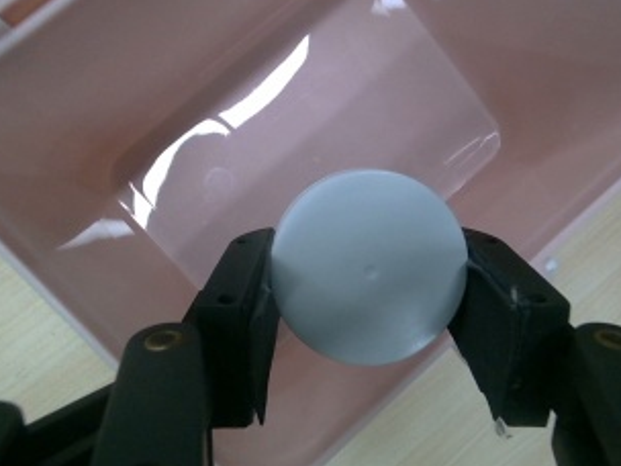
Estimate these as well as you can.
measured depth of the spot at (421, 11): 10.3 inches
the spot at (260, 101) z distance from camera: 10.2 inches
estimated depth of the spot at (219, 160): 10.1 inches
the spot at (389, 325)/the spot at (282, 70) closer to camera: the spot at (389, 325)
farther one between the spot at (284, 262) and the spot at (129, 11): the spot at (129, 11)
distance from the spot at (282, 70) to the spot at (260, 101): 0.9 inches
